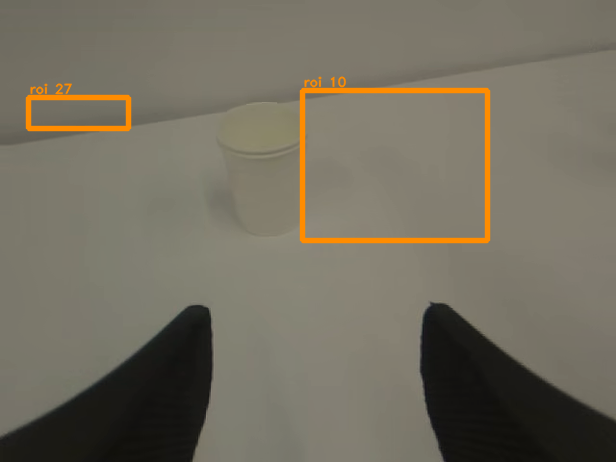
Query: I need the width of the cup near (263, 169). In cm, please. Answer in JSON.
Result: {"answer_cm": 5.6}
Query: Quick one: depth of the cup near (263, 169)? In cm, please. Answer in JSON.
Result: {"answer_cm": 32.6}
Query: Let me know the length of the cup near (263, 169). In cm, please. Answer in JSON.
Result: {"answer_cm": 10.4}
